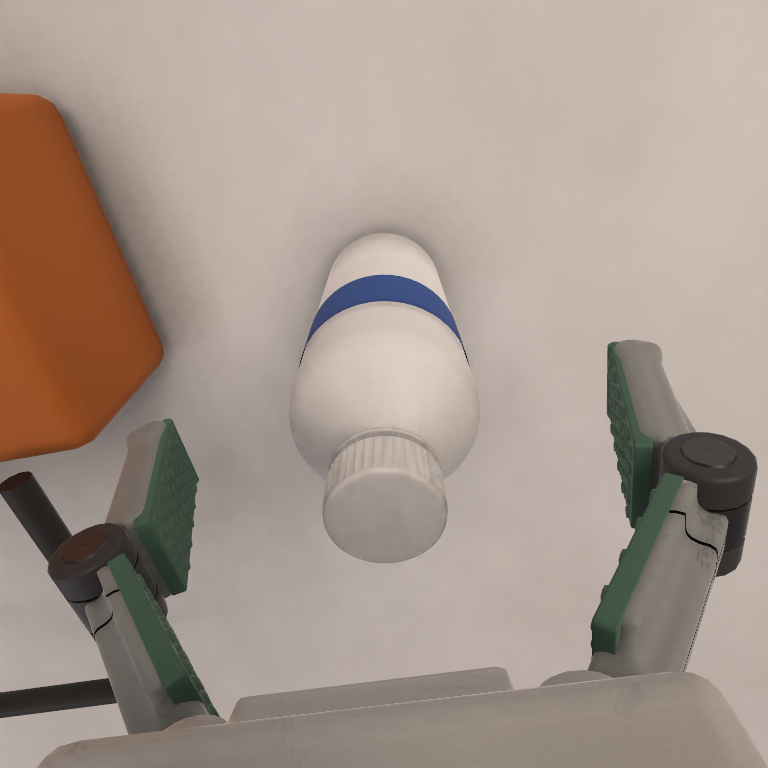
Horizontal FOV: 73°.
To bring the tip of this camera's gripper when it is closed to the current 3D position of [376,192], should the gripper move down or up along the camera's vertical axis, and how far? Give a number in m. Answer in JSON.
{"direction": "up", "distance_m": 0.100}

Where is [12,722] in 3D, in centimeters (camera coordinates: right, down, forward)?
(-31.8, 29.0, 44.3)

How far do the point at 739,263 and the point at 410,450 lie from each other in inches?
9.31

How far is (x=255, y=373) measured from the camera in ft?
0.94

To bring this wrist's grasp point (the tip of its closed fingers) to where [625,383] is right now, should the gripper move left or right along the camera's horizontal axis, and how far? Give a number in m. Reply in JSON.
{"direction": "right", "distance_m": 0.058}

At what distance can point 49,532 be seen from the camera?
8.04 inches

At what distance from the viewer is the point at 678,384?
291 mm

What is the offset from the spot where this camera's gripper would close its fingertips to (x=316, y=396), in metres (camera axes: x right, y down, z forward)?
(-0.020, -0.007, -0.020)

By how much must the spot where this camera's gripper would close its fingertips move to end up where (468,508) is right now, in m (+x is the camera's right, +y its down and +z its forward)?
(0.053, 0.070, 0.175)

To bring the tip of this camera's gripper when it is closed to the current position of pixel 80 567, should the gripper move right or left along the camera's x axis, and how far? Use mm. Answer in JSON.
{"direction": "left", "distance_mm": 63}

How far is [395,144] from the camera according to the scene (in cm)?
23.3

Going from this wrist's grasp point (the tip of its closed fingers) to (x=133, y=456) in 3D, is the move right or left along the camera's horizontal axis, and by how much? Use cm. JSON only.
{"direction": "left", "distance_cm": 7.1}

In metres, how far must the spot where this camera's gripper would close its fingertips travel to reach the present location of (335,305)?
0.04

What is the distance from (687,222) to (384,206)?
0.481 feet

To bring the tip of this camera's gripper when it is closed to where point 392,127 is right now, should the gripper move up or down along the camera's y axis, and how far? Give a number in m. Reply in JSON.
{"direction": "up", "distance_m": 0.124}

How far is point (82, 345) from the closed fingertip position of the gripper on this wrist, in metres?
0.13

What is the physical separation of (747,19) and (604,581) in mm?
327

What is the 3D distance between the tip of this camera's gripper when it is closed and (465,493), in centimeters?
18.6

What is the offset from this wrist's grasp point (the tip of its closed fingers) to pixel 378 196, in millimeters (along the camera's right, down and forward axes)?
(-4, -99, 86)

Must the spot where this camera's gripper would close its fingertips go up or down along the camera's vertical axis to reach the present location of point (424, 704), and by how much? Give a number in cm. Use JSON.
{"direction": "down", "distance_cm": 2.4}
